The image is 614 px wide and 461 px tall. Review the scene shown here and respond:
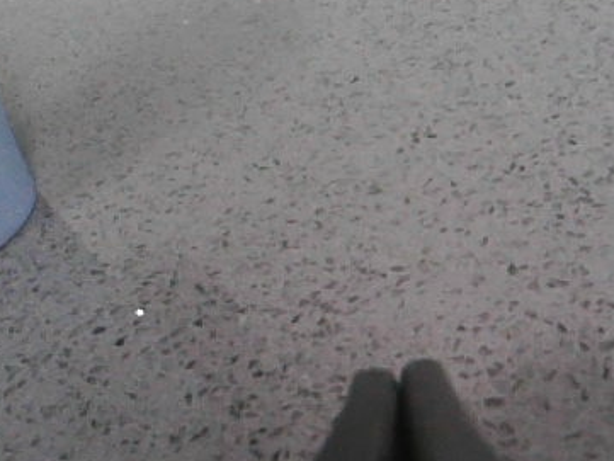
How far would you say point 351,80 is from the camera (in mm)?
268

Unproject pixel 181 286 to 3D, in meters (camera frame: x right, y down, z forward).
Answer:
(-0.031, 0.014, 0.211)

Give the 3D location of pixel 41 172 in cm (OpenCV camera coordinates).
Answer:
(-8.4, -1.9, 27.8)

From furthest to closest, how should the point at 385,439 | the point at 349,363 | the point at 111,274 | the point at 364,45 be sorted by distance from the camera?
the point at 364,45
the point at 111,274
the point at 349,363
the point at 385,439

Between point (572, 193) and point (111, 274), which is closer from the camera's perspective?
point (572, 193)

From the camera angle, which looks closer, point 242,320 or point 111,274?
point 242,320

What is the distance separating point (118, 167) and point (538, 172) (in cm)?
13.2

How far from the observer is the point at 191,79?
0.989 feet

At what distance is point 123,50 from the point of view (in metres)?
0.340

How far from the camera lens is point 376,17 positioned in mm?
298

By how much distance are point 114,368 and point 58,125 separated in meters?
0.134

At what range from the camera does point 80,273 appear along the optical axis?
0.229m

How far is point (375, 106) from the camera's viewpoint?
0.251 metres

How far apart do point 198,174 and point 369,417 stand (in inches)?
6.48

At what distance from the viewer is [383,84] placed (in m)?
0.260

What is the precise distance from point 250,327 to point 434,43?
0.127m

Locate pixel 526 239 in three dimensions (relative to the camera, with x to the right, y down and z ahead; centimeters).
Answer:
(5.0, 0.2, 18.6)

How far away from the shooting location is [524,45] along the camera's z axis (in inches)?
9.98

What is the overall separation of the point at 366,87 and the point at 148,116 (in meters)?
0.077

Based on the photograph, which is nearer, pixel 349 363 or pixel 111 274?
pixel 349 363

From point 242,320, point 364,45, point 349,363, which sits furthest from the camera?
point 364,45

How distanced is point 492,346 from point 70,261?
122 mm

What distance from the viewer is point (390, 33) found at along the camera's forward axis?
0.937 ft
